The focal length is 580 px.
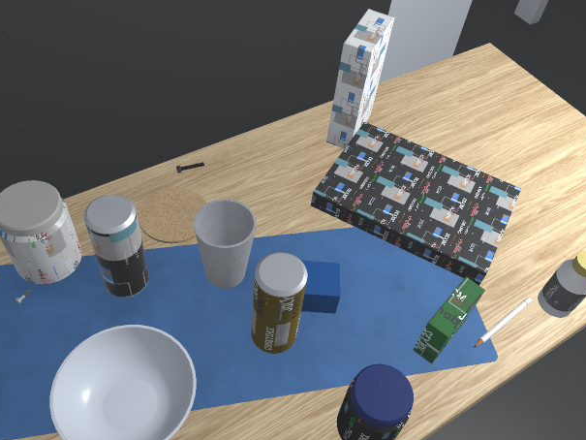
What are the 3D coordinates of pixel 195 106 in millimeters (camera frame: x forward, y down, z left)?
(1207, -234, 201)

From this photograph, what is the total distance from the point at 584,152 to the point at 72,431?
83.7 centimetres

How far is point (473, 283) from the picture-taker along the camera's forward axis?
0.676 metres

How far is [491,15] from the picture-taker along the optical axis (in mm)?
2434

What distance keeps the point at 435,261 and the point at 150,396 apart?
39.2 cm

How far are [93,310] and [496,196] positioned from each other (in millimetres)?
554

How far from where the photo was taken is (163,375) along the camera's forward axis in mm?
636

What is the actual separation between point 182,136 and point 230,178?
45.2cm

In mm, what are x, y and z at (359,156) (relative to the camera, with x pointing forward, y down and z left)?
(845, -92, -97)

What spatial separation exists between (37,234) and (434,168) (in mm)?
532

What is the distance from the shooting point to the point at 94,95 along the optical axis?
3.452ft

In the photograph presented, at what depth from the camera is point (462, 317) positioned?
0.646 meters

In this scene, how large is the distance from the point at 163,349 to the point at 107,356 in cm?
6.1

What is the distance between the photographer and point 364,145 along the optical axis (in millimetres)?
860

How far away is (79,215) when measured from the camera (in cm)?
77.3

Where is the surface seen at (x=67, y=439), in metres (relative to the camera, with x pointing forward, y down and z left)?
(0.549, 0.206, 0.212)

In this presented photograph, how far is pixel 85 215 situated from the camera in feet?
1.997

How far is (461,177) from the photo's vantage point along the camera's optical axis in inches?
32.91
